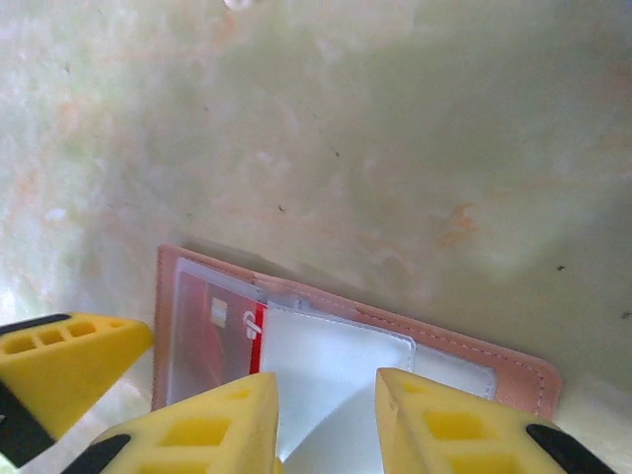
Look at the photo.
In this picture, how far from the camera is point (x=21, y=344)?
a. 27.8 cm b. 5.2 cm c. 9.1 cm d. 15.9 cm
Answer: d. 15.9 cm
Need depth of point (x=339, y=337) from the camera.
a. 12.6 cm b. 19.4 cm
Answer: a. 12.6 cm
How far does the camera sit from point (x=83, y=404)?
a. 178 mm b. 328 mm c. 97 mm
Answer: a. 178 mm
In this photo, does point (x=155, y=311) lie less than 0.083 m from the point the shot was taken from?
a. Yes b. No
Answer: b. No
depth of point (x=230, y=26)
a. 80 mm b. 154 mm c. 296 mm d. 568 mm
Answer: b. 154 mm
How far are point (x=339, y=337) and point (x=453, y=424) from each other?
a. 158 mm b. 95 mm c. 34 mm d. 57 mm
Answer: d. 57 mm
